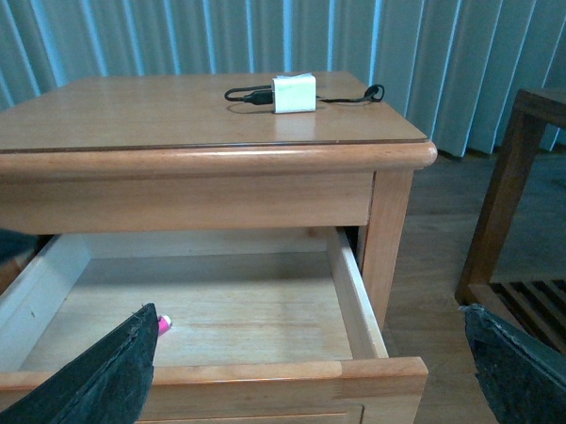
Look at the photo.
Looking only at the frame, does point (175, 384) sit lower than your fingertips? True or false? True.
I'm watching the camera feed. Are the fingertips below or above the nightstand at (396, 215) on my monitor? In the picture, the fingertips are below the nightstand at (396, 215).
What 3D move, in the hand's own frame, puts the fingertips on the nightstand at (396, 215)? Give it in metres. You'd move 0.116 metres to the right, 0.109 metres down and 0.263 metres forward.
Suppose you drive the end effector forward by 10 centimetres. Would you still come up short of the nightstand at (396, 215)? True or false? true
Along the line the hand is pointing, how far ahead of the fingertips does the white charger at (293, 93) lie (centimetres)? It's 36.7 centimetres.
